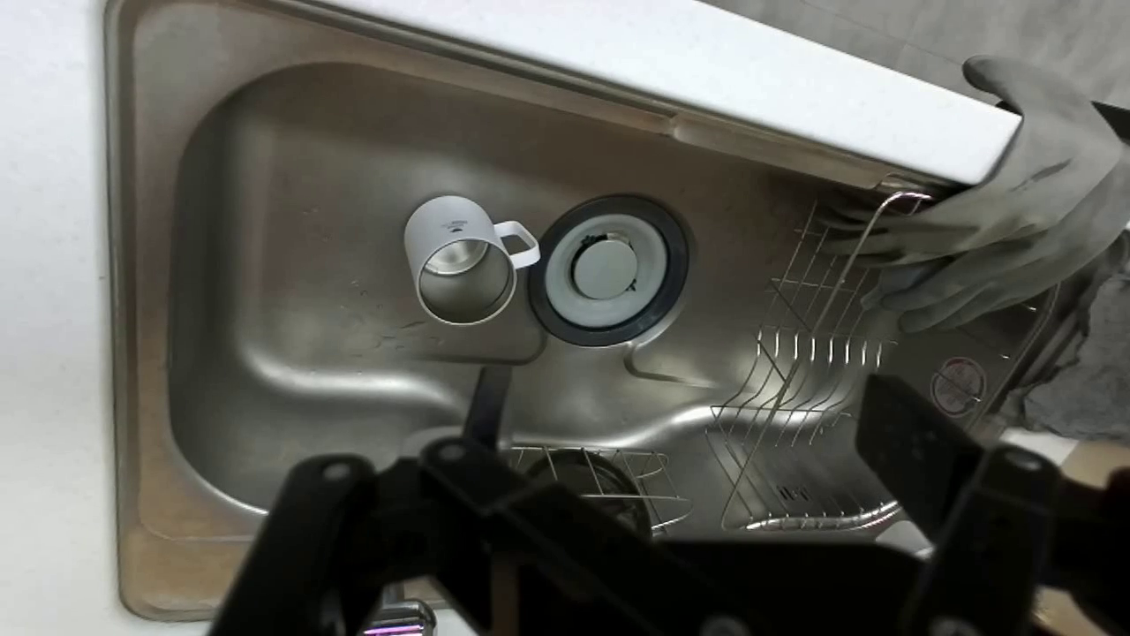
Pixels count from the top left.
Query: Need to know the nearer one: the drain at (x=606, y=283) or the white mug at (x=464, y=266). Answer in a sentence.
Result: Pretty sure it's the white mug.
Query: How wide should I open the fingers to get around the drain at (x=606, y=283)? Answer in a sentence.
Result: It measures about 7.1 inches.
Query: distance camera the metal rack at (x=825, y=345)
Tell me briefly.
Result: 31.1 inches or so.
